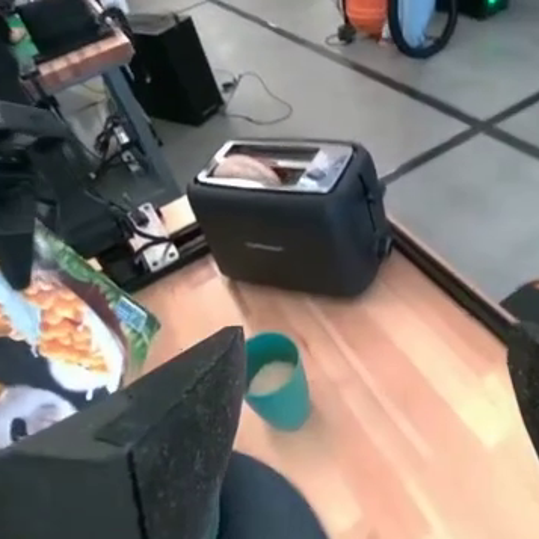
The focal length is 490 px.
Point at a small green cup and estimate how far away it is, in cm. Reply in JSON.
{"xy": [283, 406], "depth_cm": 51.4}
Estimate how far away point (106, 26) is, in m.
2.057
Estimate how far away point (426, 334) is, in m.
0.617
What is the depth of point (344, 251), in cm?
61.1
